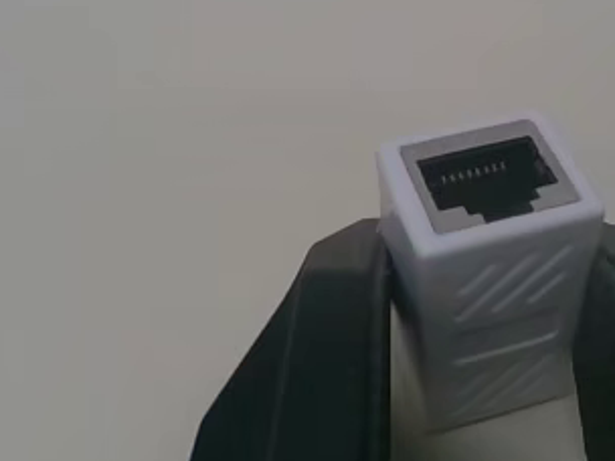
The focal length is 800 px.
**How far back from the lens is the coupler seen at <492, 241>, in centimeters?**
7.8 cm

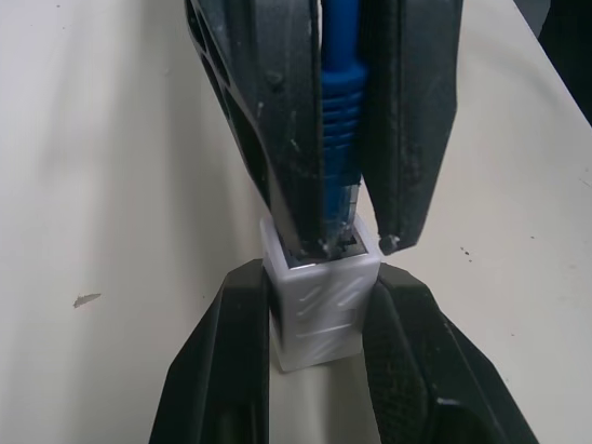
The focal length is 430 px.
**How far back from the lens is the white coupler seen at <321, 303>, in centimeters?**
8.3 cm

